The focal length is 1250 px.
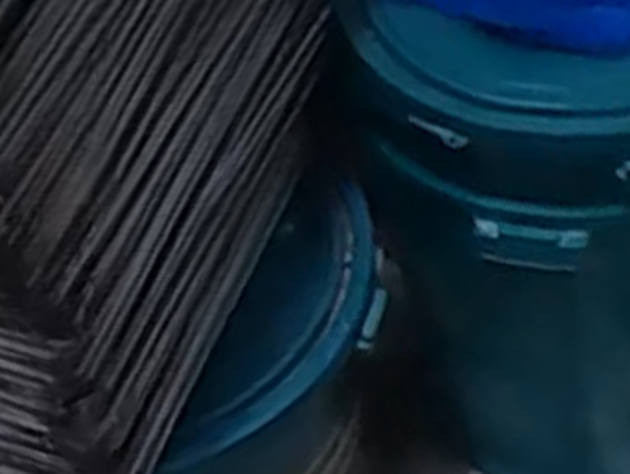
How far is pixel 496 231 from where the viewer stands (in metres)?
1.080

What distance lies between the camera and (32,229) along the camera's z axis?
73.2cm

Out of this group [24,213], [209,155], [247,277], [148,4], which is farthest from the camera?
[247,277]

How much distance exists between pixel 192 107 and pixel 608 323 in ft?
2.081

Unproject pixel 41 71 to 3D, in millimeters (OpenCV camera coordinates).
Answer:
(-153, -92, 702)

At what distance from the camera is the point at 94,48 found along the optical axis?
76.3 cm

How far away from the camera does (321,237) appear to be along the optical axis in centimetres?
108.0

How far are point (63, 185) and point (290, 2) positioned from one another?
13.32 inches

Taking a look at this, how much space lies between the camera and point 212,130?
3.074 feet

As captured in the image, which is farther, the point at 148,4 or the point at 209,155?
the point at 209,155

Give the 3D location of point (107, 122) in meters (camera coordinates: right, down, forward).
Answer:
(-0.131, -0.072, 0.794)

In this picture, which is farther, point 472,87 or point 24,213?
point 472,87

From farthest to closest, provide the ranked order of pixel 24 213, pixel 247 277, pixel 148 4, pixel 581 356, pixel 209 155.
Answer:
1. pixel 581 356
2. pixel 247 277
3. pixel 209 155
4. pixel 148 4
5. pixel 24 213

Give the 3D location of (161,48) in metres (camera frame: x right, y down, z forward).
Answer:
(-0.104, -0.126, 0.850)

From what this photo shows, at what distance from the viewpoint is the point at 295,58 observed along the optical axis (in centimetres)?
105.6

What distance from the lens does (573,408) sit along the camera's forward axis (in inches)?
55.84

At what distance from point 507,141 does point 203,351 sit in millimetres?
326

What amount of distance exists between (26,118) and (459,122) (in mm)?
482

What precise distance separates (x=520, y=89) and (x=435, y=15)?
0.339ft

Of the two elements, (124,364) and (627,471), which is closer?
(124,364)

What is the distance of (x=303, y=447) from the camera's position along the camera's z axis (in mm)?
1115

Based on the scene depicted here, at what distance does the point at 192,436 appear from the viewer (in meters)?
0.974

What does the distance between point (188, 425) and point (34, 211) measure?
30.5cm
